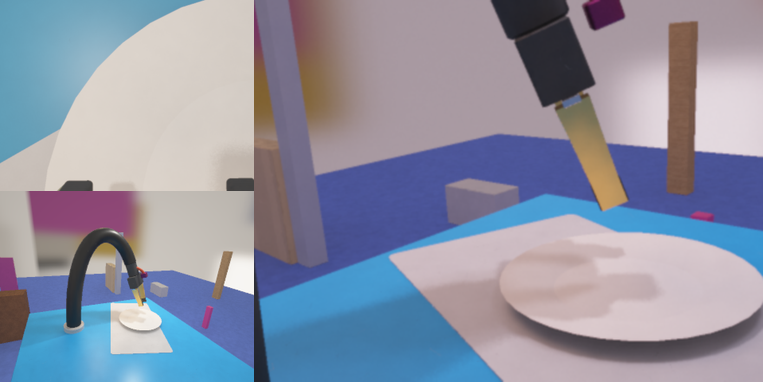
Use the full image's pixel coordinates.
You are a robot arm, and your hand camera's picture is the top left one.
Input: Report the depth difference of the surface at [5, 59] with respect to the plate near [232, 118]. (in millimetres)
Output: 35 millimeters
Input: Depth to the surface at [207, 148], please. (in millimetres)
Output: 220 millimeters
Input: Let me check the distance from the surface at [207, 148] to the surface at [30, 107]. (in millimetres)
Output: 102 millimeters
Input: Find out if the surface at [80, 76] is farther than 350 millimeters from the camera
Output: No
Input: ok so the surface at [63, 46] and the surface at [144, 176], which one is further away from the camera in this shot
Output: The surface at [63, 46]
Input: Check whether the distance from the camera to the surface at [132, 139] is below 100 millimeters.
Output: No
